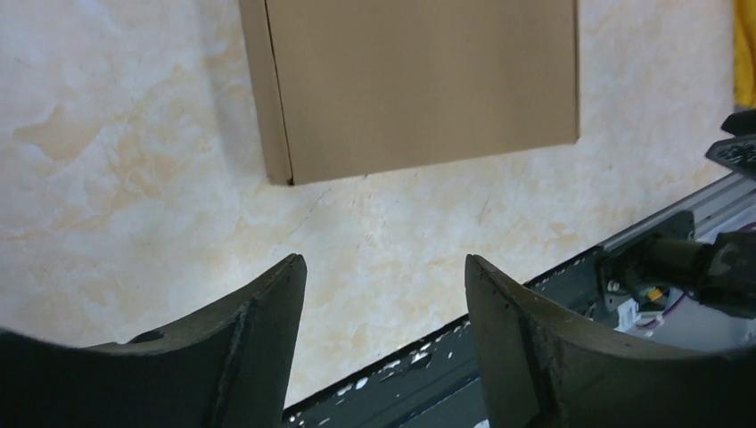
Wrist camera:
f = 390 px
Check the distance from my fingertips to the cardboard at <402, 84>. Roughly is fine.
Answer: The gap is 149 millimeters.
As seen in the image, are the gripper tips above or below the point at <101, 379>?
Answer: In the image, the gripper tips are above the point at <101, 379>.
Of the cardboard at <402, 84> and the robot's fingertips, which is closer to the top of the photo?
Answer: The cardboard at <402, 84> is closer to the top edge than the robot's fingertips.
